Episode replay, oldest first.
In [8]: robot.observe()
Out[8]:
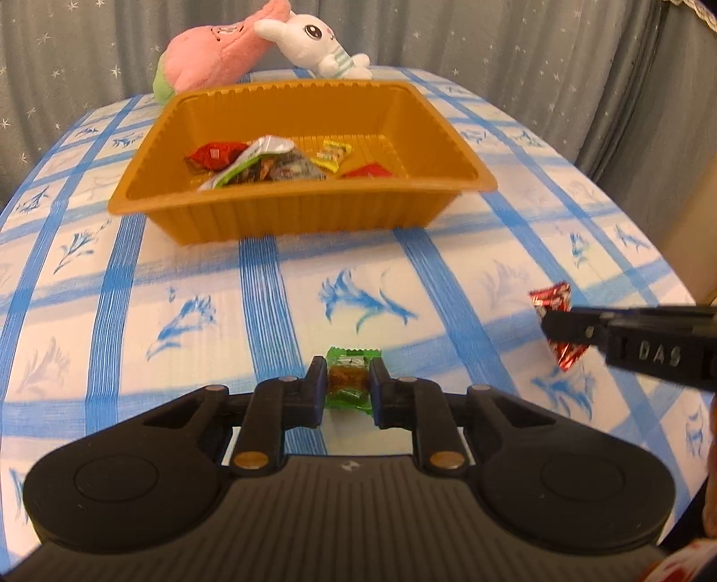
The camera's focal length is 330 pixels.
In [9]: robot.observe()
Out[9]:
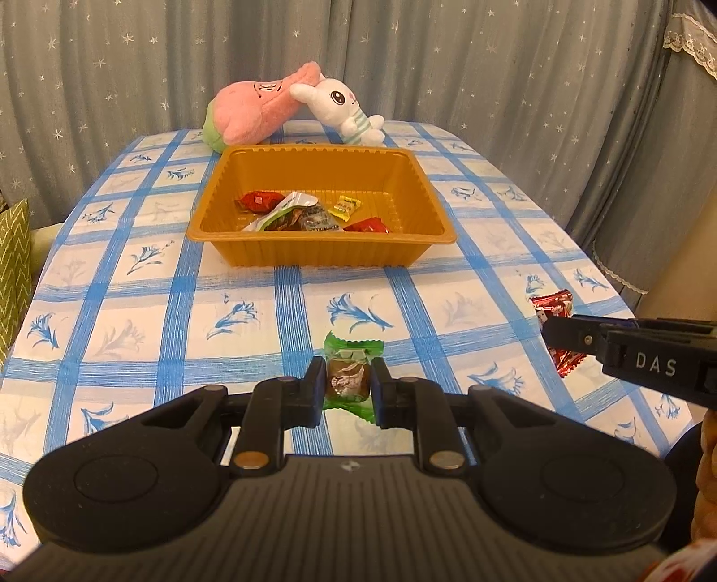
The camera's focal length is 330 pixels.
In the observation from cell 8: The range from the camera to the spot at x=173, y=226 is 212 millimeters.
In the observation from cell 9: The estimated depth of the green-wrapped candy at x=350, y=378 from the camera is 138 millimeters.
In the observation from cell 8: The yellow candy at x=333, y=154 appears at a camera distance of 310 millimeters.
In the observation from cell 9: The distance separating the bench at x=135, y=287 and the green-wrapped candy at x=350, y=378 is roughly 300 millimeters.
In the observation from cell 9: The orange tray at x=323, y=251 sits 341 millimeters from the camera.
